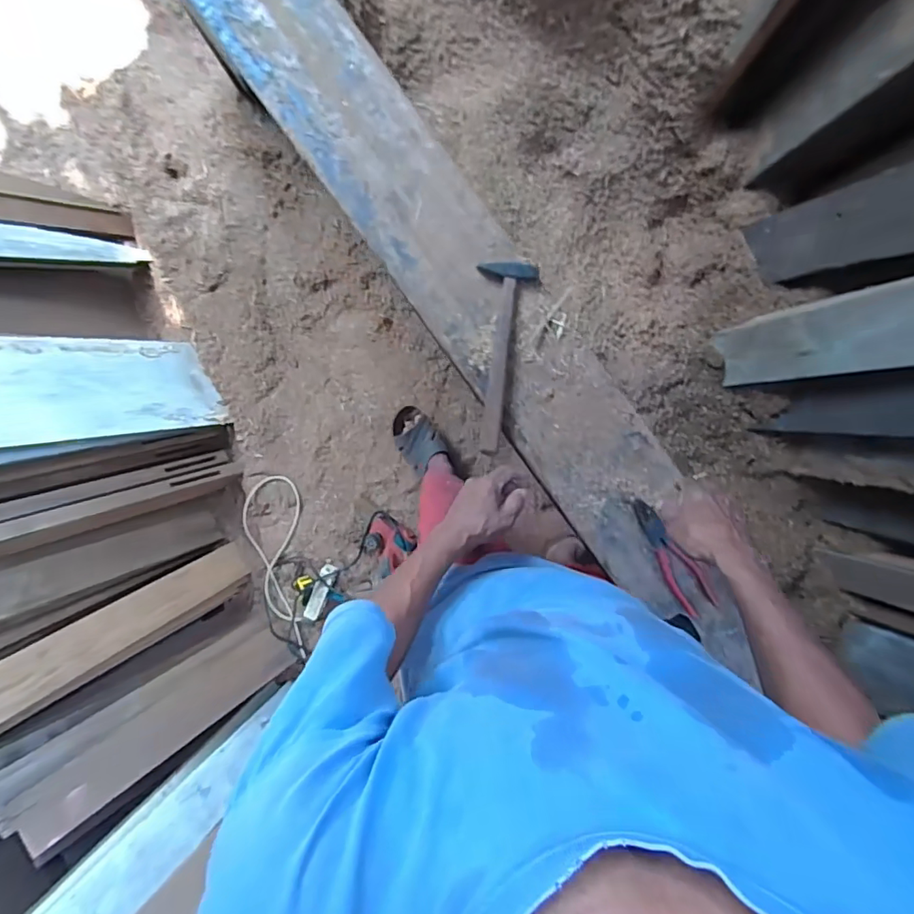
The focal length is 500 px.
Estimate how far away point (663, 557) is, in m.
0.744
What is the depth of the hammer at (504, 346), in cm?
73.4
